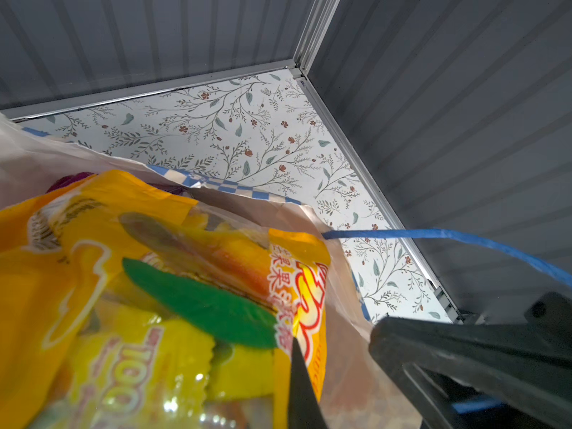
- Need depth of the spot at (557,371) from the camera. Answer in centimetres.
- 8.2 centimetres
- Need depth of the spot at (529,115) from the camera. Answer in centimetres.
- 35.5 centimetres
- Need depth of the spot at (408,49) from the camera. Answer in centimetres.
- 45.4 centimetres
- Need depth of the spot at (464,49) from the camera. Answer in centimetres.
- 38.7 centimetres
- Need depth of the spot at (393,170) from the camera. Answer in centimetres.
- 57.6 centimetres
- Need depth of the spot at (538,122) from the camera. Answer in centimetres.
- 35.1 centimetres
